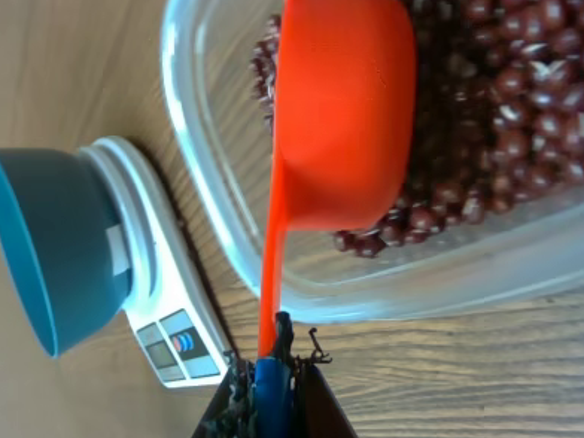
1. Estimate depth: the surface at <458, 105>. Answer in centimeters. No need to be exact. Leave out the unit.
12
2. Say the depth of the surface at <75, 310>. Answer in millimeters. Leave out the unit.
326
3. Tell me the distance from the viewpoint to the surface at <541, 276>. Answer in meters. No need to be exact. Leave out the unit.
0.09
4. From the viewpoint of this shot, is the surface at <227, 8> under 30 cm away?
Yep.
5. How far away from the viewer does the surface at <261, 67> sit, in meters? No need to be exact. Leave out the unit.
0.17
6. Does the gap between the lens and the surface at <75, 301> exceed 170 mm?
Yep.
